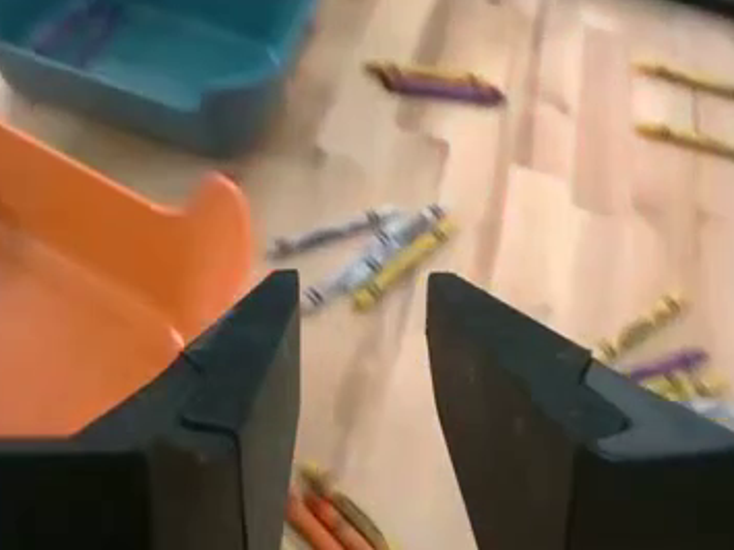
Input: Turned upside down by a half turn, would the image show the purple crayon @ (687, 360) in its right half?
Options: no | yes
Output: no
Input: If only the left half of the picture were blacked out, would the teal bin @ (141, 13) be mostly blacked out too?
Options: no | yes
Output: yes
